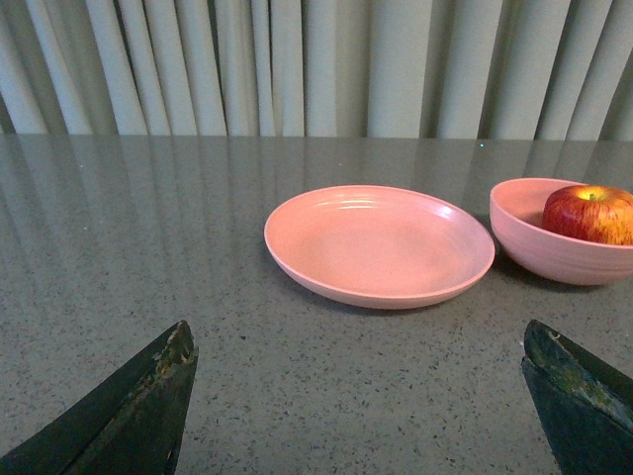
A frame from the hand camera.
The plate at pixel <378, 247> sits 365 millimetres from the camera.
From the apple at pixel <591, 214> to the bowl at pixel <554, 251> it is 54 millimetres.
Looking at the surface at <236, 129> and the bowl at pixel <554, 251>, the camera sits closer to the bowl at pixel <554, 251>.
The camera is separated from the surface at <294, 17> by 627 millimetres.
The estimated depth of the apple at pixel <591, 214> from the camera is 307 millimetres.
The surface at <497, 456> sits 196 millimetres from the camera.
